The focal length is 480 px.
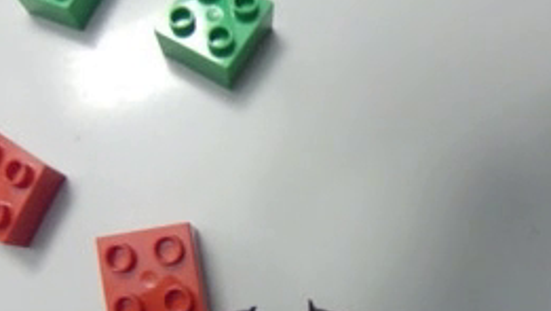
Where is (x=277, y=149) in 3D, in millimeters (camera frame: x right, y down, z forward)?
(1, -2, 172)

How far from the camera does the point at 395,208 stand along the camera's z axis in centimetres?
17.0

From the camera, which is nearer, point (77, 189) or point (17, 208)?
point (17, 208)

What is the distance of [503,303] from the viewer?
6.42 inches

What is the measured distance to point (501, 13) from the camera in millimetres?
192

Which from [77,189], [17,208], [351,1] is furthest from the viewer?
[351,1]

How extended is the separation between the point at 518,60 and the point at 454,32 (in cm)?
3.1

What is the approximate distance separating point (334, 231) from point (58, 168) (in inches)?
4.13

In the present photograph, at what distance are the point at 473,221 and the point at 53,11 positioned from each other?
0.598 feet

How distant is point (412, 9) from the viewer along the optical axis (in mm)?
189

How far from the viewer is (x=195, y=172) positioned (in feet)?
0.555

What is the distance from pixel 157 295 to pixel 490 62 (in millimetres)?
158

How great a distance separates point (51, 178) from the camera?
15.7cm

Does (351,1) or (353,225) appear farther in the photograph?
(351,1)

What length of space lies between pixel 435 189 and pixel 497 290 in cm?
4.6

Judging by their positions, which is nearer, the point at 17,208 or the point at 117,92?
the point at 17,208

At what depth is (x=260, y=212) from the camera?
6.57 inches

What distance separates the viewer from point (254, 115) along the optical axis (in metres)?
0.175

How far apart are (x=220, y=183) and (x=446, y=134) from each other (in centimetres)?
8.8

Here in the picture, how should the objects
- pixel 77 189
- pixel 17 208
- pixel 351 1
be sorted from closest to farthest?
pixel 17 208 < pixel 77 189 < pixel 351 1

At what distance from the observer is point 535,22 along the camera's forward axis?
0.193 meters

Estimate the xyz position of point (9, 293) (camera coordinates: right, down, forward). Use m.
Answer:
(-0.100, 0.050, 0.155)

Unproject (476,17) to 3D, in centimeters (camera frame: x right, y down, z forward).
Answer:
(8.7, -6.1, 19.1)
